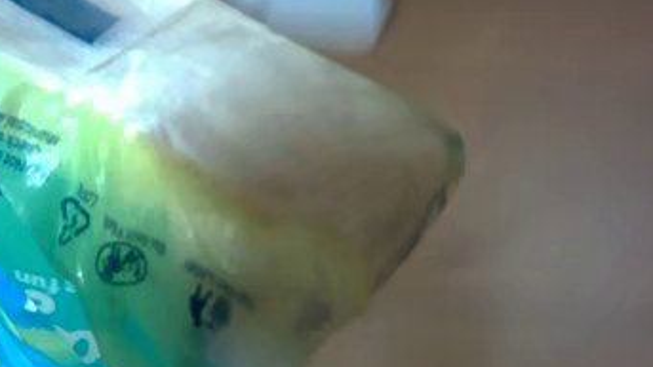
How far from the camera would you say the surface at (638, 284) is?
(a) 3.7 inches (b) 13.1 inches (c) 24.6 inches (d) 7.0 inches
(b)

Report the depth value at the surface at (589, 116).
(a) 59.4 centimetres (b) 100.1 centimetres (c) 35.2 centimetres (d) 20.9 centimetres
(c)

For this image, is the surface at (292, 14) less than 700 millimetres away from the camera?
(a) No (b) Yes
(b)

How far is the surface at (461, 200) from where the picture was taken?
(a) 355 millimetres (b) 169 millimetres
(a)

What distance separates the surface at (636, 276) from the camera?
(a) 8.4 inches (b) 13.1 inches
(b)

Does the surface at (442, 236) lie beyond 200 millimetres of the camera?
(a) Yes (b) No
(a)

